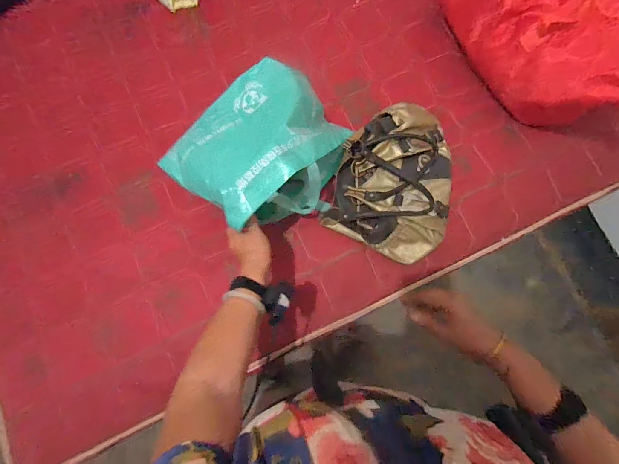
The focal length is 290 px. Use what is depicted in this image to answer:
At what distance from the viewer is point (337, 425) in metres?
0.29

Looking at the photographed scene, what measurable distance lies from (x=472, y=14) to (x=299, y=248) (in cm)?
65.9

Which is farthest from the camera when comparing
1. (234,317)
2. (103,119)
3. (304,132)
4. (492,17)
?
(103,119)

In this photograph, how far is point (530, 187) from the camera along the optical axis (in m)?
0.70

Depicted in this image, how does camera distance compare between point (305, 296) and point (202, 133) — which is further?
point (305, 296)

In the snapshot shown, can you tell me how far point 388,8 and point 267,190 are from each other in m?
0.63

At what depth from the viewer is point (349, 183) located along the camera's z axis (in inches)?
28.46

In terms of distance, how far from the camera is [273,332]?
0.67 m

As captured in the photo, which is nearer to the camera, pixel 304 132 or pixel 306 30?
pixel 304 132

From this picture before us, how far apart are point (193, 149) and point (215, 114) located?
10.9cm

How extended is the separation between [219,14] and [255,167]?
677mm

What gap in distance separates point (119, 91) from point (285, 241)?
646mm

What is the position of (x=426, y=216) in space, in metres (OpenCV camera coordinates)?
(0.255, -0.034, 0.643)

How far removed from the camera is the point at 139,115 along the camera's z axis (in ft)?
2.69

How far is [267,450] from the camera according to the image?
0.28 meters

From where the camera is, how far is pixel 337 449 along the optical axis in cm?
26.6

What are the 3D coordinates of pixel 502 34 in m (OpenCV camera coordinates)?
(0.419, -0.427, 0.640)

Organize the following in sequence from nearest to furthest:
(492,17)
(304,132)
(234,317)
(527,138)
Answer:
(234,317)
(304,132)
(492,17)
(527,138)

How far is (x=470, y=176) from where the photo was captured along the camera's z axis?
746 mm

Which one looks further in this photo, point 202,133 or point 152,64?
point 152,64

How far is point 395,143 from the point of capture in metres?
0.68

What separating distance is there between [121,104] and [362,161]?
683mm

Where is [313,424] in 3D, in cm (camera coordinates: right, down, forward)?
(0.4, 18.9, 28.9)
